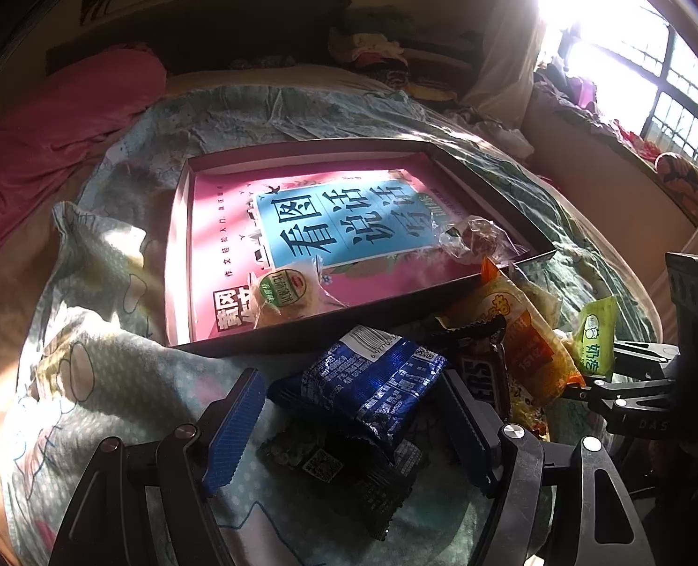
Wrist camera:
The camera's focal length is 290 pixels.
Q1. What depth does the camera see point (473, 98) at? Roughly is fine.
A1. Looks like 1.40 meters.

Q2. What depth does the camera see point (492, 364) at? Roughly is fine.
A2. Looks like 0.13 meters.

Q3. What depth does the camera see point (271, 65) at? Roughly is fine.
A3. Looks like 1.25 meters.

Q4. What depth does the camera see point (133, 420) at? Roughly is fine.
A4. Looks like 0.10 meters.

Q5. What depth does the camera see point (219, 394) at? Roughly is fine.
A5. Looks like 0.11 meters.

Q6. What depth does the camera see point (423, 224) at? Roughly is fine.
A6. Looks like 0.25 meters.

